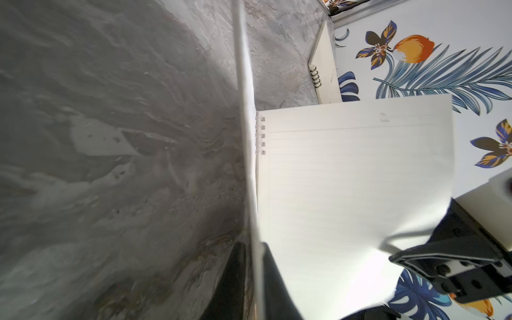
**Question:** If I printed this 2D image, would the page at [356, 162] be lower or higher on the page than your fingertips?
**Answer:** higher

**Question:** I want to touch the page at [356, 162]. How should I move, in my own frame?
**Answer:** 3.6in right, then 0.4in up, then 2.8in forward

